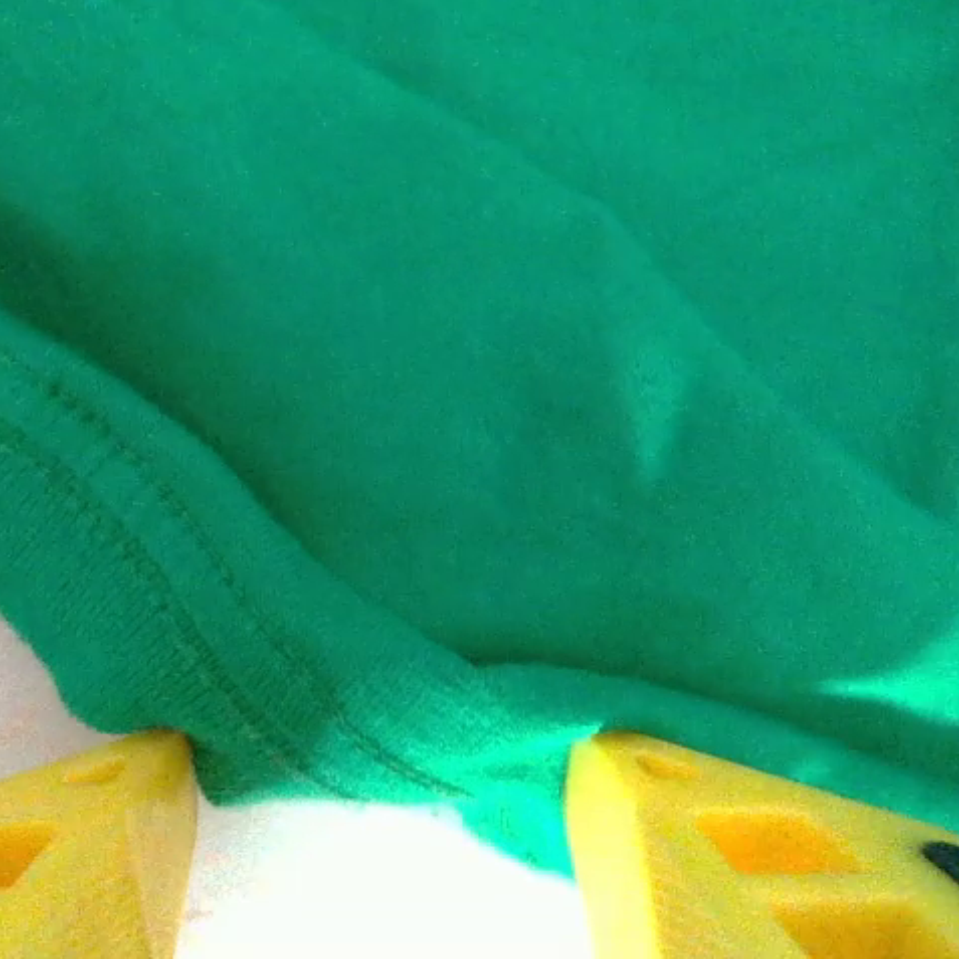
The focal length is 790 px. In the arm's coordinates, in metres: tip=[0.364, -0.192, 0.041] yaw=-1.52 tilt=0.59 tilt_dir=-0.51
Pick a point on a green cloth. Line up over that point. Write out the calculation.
Green cloth: pixel (417, 391)
Where the gripper would land: (380, 769)
Error right in the image ~ 0.007 m
Error up in the image ~ 0.046 m
Image right, in the arm's axes = (cos(yaw), sin(yaw)) = (cos(-1.52), sin(-1.52)) = (0.051, -0.999)
Image up, in the arm's axes = (-sin(yaw), cos(yaw)) = (0.999, 0.051)
Move = error right * image right + error up * image up = 0.007 * (0.051, -0.999) + 0.046 * (0.999, 0.051) = (0.046, -0.005) m
Target = tip + move = (0.364, -0.192) + (0.046, -0.005) = (0.410, -0.197) m
Distance to move = sqrt(0.046**2 + (-0.005)**2) = 0.046 m
Lined up before the move (within 0.02 m)? 0.046 >= 0.02, so no
